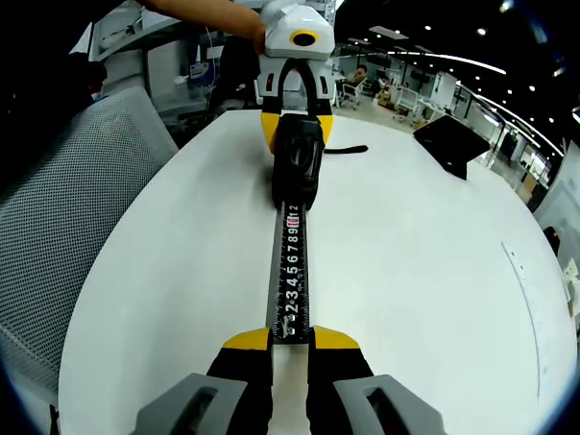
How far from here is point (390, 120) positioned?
2.979m

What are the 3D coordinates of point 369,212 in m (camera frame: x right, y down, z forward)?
(0.087, -0.006, 0.214)

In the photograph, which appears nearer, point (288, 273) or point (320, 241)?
point (288, 273)

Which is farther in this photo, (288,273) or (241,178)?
(241,178)

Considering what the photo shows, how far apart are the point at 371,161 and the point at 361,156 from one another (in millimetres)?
20

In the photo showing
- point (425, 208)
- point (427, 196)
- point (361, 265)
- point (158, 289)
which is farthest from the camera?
point (427, 196)

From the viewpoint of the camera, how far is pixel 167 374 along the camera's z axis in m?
0.085

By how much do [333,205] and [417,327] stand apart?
0.147 metres

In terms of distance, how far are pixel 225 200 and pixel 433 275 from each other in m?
0.229

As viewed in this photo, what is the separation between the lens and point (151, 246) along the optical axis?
0.512 ft

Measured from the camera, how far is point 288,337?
10.8 cm

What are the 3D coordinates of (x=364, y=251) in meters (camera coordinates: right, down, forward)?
(0.068, 0.030, 0.175)

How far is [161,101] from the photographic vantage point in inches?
43.23

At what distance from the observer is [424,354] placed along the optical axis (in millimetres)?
104

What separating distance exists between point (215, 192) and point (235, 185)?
0.025 m

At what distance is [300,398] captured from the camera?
3.42 inches

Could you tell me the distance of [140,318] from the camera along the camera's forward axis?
0.354 feet

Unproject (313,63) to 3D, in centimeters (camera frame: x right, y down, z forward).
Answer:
(2.9, -19.3, 20.0)

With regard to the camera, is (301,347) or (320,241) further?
(320,241)

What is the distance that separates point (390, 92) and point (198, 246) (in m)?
4.629

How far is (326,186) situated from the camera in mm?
240

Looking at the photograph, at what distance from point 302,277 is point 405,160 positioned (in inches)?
13.10

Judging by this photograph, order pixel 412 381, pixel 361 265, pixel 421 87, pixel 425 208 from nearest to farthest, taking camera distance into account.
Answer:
1. pixel 412 381
2. pixel 361 265
3. pixel 425 208
4. pixel 421 87
